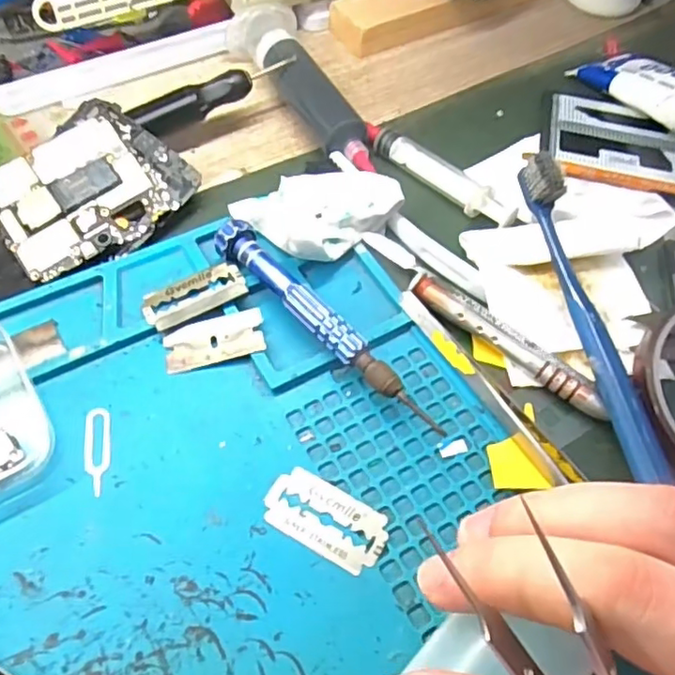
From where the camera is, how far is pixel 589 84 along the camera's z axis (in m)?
0.345

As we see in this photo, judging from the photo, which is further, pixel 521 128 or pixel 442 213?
pixel 521 128

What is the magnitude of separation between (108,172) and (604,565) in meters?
0.242

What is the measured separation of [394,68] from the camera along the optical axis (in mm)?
362

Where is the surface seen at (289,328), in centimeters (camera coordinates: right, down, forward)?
(-2.0, -0.4, 25.1)

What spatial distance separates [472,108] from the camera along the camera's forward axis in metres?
0.338

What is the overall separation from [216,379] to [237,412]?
16 mm

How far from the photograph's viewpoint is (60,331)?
0.244 meters

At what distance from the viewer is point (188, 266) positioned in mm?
262

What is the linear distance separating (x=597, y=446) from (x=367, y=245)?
125 mm

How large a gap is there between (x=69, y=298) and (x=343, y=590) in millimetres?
158

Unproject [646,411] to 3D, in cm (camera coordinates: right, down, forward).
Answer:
(11.4, 2.7, 22.5)

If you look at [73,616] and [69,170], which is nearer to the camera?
[73,616]

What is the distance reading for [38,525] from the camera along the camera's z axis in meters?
0.203

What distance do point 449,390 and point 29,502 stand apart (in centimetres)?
15.6

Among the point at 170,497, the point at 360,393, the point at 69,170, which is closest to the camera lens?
the point at 170,497

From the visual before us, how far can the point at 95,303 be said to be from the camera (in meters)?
0.250

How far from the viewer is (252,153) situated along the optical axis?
315mm

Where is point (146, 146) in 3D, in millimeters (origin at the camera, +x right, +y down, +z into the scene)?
(-87, -87, 278)

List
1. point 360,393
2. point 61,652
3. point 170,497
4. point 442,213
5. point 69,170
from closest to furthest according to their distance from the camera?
point 61,652 < point 170,497 < point 360,393 < point 69,170 < point 442,213

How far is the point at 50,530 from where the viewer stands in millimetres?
203

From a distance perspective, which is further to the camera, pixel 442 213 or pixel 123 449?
pixel 442 213

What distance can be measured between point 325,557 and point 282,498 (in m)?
0.025
